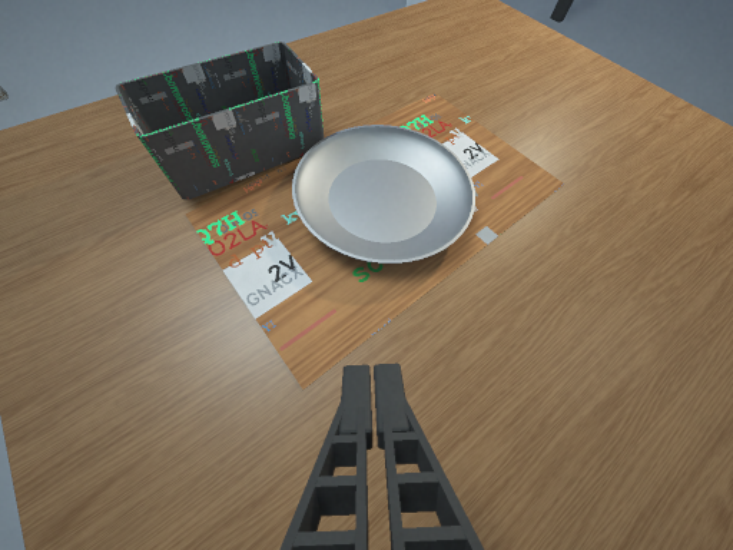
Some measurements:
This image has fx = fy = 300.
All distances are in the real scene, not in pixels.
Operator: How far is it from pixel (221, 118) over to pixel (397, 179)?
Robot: 18.4 cm
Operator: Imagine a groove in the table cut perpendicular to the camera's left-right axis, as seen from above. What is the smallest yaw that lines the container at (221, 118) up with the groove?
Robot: 52 degrees
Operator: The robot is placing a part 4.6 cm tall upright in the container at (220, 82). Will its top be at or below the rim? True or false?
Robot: True
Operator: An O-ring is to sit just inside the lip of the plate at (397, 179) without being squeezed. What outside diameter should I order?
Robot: 18.2 cm
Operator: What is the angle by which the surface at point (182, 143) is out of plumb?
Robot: 0 degrees
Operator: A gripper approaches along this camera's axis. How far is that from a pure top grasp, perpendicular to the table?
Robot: 28 degrees
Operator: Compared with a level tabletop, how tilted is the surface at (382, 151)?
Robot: 23 degrees
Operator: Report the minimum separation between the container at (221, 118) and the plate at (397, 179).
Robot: 1.2 cm
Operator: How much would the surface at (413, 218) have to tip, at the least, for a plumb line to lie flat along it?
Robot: 90 degrees
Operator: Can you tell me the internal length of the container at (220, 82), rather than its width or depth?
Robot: 16.7 cm
